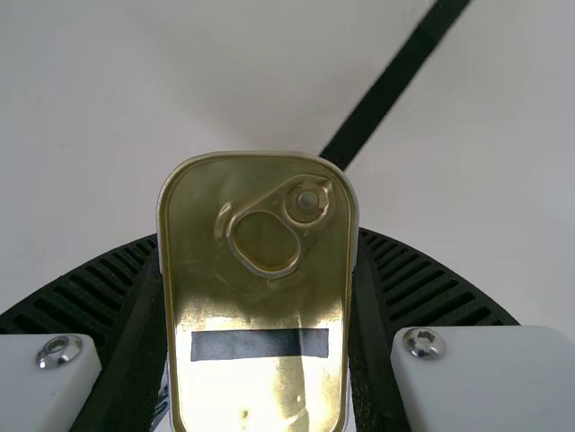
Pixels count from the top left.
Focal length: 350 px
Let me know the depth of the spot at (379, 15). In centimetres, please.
22.3
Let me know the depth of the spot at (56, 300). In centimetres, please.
7.9
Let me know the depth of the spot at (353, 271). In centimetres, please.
9.8
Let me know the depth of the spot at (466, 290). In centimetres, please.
8.1
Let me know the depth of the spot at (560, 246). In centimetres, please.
24.1
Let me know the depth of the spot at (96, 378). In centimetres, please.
6.4
